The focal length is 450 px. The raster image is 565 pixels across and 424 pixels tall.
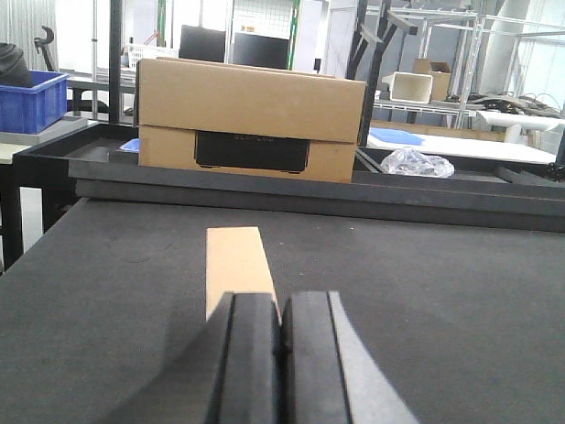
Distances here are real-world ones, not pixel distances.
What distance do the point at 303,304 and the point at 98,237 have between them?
2.473 feet

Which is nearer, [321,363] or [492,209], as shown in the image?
[321,363]

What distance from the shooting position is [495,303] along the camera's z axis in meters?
0.726

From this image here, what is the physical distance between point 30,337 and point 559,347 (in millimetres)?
667

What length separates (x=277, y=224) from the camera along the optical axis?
0.932 meters

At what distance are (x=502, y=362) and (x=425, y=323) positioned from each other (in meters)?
0.102

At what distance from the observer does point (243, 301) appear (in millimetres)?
107

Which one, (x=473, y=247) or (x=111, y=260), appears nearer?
(x=111, y=260)

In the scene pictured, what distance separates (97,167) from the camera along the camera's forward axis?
91.2 cm

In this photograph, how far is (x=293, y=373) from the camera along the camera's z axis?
0.278 ft

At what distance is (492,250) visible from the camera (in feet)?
3.076

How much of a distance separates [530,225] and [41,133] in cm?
151.4

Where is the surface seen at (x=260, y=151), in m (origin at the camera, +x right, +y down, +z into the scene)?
(-0.047, -0.132, 0.986)

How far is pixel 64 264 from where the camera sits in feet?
2.255

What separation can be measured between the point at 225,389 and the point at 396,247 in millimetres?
848

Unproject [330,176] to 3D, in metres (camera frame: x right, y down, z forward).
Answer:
(0.110, -0.081, 1.032)

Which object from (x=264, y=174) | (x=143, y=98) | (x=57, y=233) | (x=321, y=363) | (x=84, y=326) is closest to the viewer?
(x=321, y=363)

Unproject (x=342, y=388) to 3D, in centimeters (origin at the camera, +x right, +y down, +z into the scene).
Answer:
(1.1, 3.1, 8.1)

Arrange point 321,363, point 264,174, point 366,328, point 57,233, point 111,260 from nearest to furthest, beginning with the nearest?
point 321,363
point 366,328
point 111,260
point 57,233
point 264,174

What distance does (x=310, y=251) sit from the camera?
0.827 m

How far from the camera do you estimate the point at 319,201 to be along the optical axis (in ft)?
3.302

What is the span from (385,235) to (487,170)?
1.403 metres

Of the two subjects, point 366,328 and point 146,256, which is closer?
point 366,328
